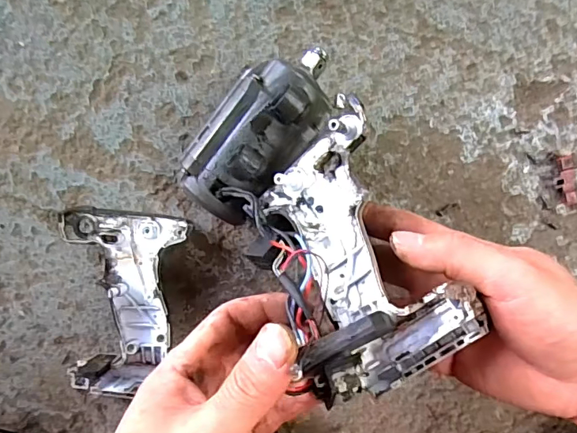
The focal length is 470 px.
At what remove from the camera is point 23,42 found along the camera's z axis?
0.37 metres

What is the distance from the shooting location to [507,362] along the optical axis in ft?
0.87

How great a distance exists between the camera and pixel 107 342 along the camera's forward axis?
394 mm

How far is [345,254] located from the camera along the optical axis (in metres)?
0.29

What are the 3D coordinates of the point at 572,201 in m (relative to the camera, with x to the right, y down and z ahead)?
(0.229, -0.012, 0.380)

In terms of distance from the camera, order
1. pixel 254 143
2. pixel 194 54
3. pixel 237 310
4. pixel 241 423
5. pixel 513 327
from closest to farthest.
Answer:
pixel 241 423, pixel 513 327, pixel 237 310, pixel 254 143, pixel 194 54

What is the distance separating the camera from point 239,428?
0.21 m

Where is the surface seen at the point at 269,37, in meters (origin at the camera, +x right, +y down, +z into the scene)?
(-0.015, -0.140, 0.369)

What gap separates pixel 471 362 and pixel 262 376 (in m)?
0.14

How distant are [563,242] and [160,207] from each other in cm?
32.9

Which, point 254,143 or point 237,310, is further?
point 254,143

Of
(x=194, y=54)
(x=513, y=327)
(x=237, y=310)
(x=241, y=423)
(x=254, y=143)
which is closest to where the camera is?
(x=241, y=423)

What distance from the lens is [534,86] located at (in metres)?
0.38

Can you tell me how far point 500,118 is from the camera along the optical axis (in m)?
0.38

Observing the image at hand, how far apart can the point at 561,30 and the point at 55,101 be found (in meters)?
0.40

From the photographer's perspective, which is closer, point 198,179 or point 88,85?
point 198,179

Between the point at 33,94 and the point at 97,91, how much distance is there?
5.0cm

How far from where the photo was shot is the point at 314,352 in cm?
22.1

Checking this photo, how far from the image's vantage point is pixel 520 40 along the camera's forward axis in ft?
1.21

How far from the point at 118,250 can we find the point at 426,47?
290 mm

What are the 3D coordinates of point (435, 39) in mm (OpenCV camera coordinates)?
(116, -139, 370)

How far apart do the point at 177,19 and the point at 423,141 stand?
0.711 feet
